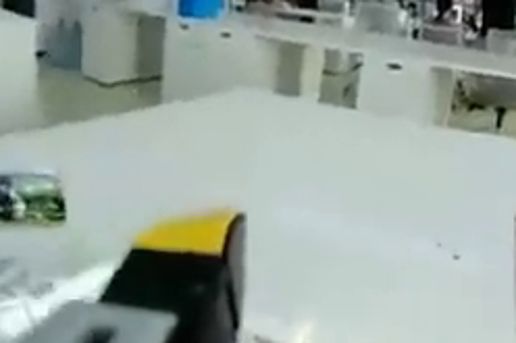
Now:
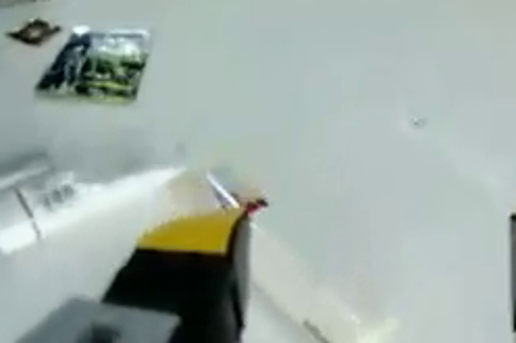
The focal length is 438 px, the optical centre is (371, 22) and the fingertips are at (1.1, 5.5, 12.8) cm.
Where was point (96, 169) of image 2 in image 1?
[63, 268]
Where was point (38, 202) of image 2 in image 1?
[27, 294]
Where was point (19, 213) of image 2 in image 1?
[13, 303]
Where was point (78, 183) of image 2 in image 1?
[53, 279]
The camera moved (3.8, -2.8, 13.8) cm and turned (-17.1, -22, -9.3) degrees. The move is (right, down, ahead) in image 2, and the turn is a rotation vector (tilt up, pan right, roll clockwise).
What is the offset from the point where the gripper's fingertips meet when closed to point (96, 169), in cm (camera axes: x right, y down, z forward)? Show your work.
In image 1: (63, 268)
Lens distortion: too large to triangulate
Depth ≈ 26.8 cm
Right of the camera ≈ -20.7 cm
Down from the camera ≈ 11.1 cm
Offset = (right, down, depth) − fingertips = (-20.7, 11.1, 26.8) − (1.1, 5.5, 12.8) = (-21.8, 5.6, 14.0) cm
If I closed now, would that point be between the fingertips? no
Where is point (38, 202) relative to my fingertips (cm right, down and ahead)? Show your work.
In image 1: (27, 294)
Lens distortion: too large to triangulate
Depth ≈ 21.3 cm
Right of the camera ≈ -22.6 cm
Down from the camera ≈ 12.2 cm
Offset = (right, down, depth) − fingertips = (-22.6, 12.2, 21.3) − (1.1, 5.5, 12.8) = (-23.7, 6.7, 8.5) cm
If I closed now, would that point be between the fingertips? no
